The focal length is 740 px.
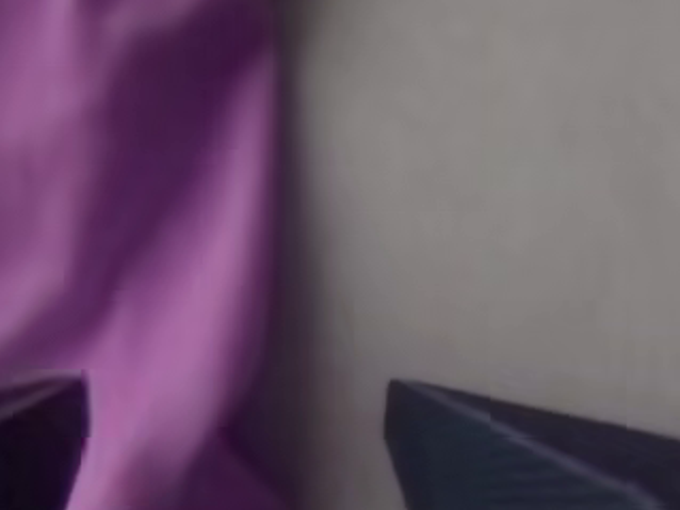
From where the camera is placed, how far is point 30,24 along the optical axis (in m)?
0.126

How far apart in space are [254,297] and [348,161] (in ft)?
0.098

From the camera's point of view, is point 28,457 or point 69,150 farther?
point 69,150

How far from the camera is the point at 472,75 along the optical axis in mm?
129

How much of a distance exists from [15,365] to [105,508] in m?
0.035

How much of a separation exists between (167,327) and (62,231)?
27mm

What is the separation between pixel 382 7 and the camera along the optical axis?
133 millimetres

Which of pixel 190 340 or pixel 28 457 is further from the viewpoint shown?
pixel 190 340

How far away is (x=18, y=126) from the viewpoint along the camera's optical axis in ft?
0.425

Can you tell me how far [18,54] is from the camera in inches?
5.06

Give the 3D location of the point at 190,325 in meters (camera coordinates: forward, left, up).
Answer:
(0.125, 0.026, -0.012)

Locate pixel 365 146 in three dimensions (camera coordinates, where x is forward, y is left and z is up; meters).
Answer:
(0.132, -0.005, 0.019)

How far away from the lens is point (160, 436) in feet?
0.394

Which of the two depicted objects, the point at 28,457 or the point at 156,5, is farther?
the point at 156,5

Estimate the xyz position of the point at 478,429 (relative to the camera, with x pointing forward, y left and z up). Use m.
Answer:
(0.082, -0.016, -0.020)

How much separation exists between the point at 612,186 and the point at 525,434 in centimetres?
6.4

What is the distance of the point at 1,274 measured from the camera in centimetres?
13.4

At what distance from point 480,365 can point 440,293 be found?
1.4 centimetres

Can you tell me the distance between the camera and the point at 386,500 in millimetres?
126

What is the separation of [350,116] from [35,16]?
63mm

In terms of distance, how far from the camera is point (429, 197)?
0.129 metres
